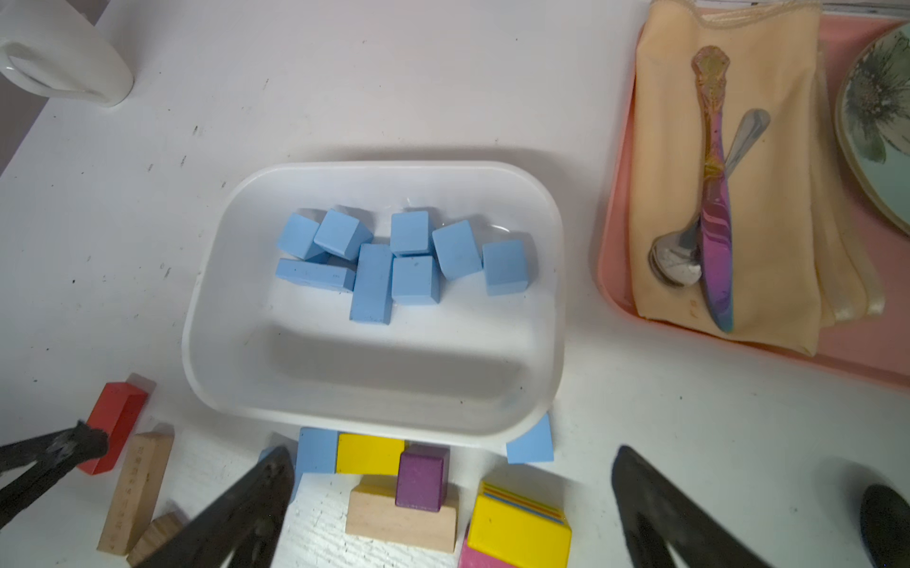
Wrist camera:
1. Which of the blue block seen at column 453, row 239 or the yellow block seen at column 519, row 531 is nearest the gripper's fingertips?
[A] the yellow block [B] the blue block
[A]
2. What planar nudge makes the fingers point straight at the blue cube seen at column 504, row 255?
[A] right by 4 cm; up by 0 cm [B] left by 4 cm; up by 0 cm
[A]
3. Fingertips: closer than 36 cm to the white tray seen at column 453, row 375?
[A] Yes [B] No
[A]
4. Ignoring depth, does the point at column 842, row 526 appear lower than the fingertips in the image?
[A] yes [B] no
[A]
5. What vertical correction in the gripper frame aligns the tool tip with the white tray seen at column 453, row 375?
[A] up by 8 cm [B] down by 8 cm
[B]
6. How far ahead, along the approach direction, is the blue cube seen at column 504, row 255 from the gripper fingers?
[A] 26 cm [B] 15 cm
[B]
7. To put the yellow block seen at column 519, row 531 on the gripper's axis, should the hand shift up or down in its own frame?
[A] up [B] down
[B]
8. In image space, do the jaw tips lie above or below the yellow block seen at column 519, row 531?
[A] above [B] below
[A]
